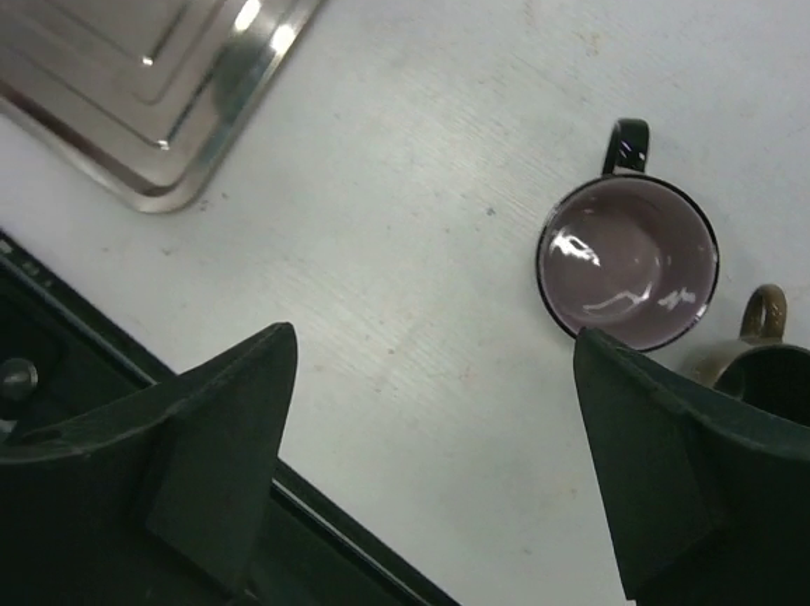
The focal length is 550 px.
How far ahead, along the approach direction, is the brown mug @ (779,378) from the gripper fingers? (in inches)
2.4 inches
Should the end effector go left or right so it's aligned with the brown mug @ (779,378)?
right
